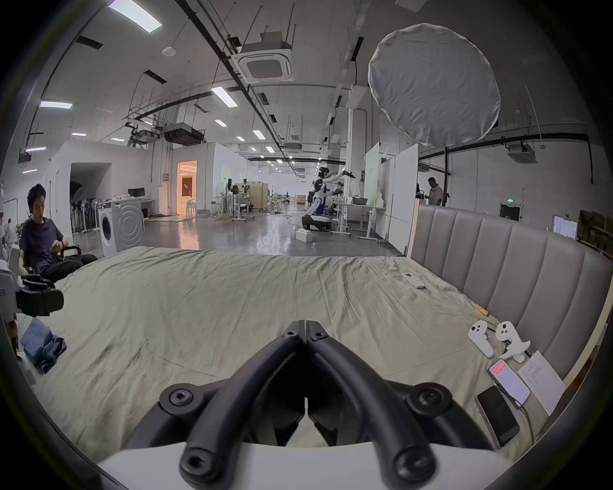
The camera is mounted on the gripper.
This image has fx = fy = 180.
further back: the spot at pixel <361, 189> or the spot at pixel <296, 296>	spot at pixel <361, 189>
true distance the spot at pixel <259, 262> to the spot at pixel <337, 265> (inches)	15.4
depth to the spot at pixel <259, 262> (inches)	34.9
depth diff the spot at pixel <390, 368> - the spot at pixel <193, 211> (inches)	-213.0
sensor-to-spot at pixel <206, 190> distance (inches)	247.0
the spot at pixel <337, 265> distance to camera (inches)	35.5
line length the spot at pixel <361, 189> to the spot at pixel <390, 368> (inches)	229.8
